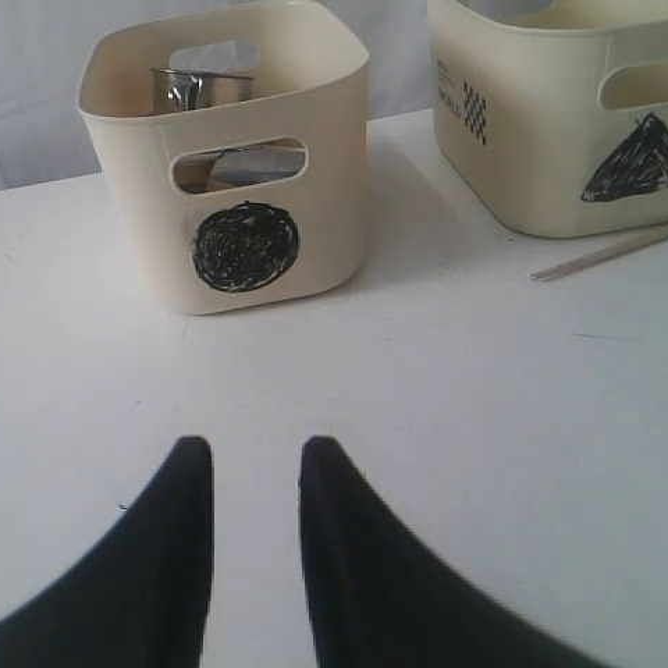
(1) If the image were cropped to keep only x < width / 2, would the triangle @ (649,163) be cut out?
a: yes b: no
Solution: a
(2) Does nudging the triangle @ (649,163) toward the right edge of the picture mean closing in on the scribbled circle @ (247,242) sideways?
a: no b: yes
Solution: a
